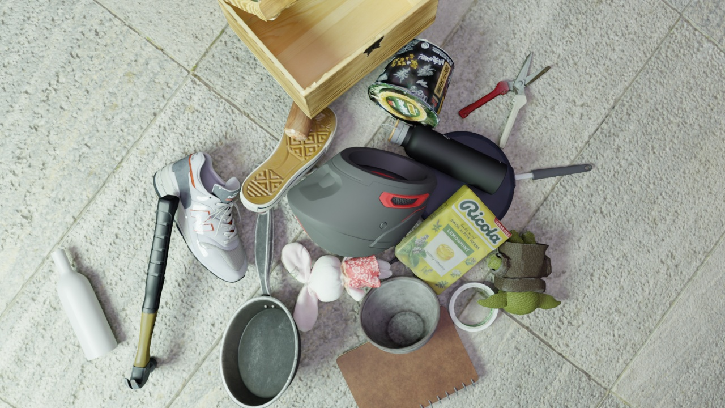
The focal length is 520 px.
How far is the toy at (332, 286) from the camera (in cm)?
92.8
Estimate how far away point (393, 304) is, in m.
0.895
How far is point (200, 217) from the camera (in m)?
0.841
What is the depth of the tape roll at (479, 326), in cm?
98.1
